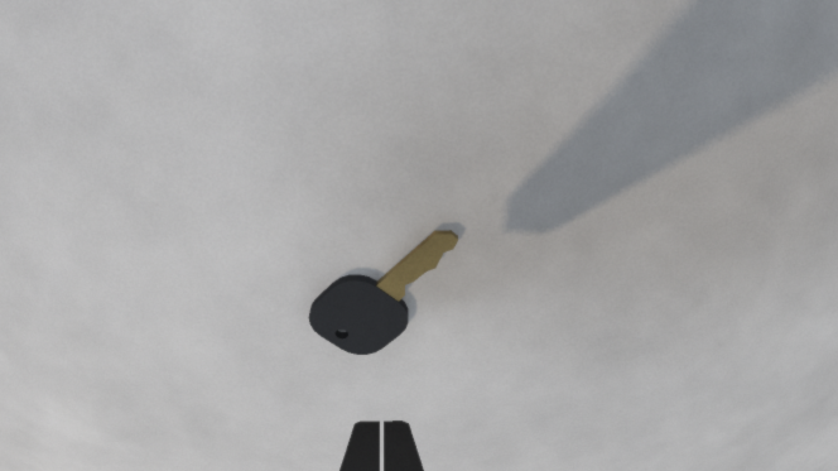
- nearer jaws the spot at (743, 443) vs the key at (375, 301): The key at (375, 301).
- fingertips → the spot at (3, 441): 23.2cm.
